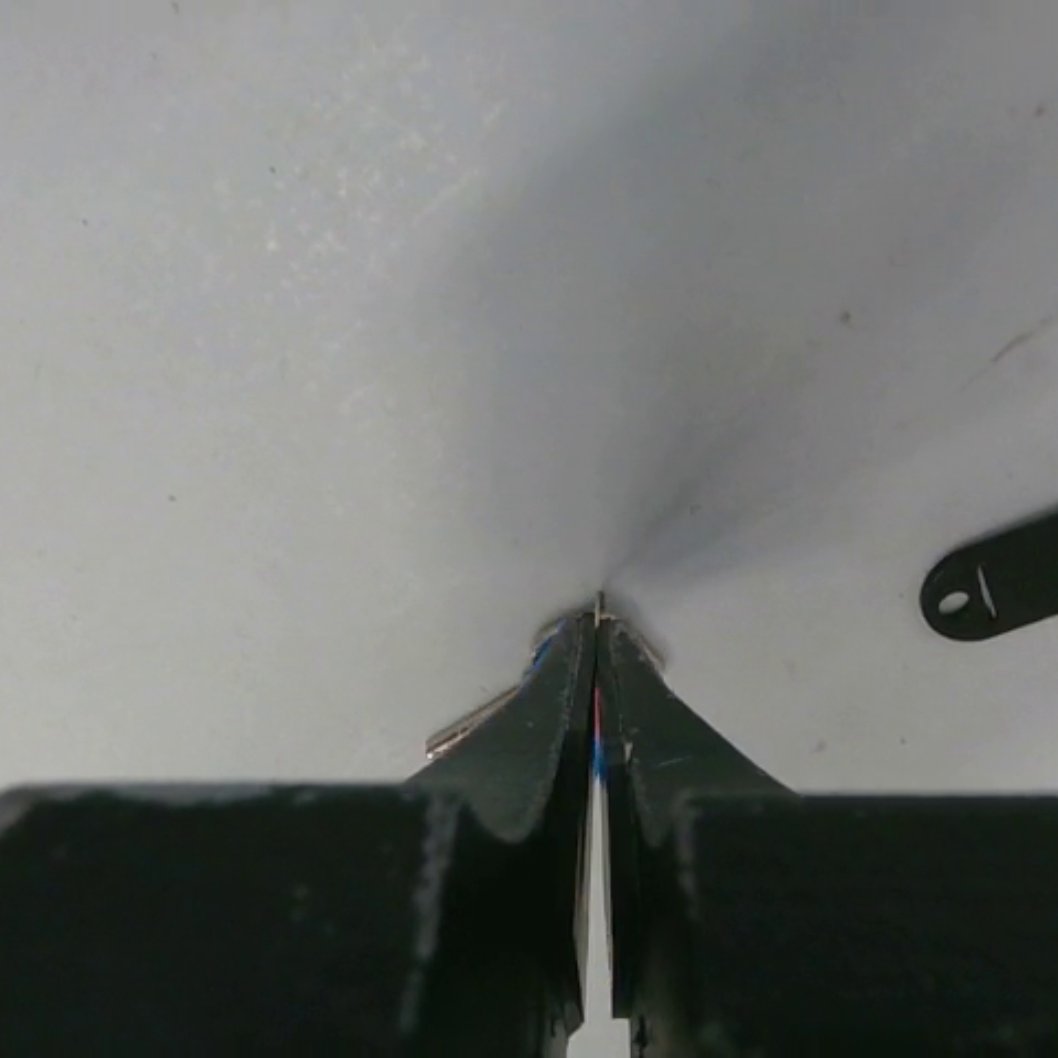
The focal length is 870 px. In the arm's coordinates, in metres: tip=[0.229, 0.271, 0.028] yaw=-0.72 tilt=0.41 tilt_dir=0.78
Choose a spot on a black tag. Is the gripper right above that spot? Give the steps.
Black tag: at (1045, 567)
Going straight down, the gripper lands at: (594, 597)
Offset right in the image ≈ 0.082 m
Offset up in the image ≈ 0.007 m
Image right, in the arm's axes = (cos(yaw), sin(yaw)) = (cos(-0.72), sin(-0.72)) = (0.752, -0.659)
Image up, in the arm's axes = (-sin(yaw), cos(yaw)) = (0.659, 0.752)
Move = offset right × image right + offset up × image up = 0.082 × (0.752, -0.659) + 0.007 × (0.659, 0.752) = (0.066, -0.049) m
Goal = tip + move = (0.229, 0.271) + (0.066, -0.049) = (0.295, 0.222) m
Length of the move = √(0.066² + (-0.049)²) = 0.082 m
Lined up (within 0.02 m)? 0.082 ≥ 0.02, so no
